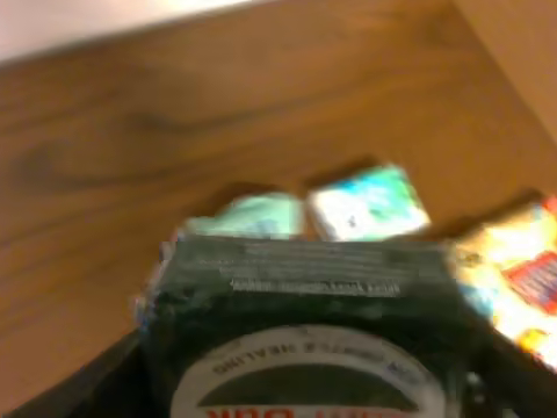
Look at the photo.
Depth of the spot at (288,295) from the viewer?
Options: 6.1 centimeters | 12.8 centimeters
6.1 centimeters
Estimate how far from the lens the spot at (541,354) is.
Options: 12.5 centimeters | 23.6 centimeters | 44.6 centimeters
23.6 centimeters
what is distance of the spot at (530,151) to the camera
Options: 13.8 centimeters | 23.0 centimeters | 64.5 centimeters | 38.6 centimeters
38.6 centimeters
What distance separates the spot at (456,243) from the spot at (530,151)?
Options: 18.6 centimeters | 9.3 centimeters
18.6 centimeters
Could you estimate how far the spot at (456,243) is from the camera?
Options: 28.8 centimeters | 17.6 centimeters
28.8 centimeters
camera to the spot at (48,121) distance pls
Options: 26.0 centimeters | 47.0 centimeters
26.0 centimeters
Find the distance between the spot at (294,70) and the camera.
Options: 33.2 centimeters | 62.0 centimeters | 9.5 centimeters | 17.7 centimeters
33.2 centimeters
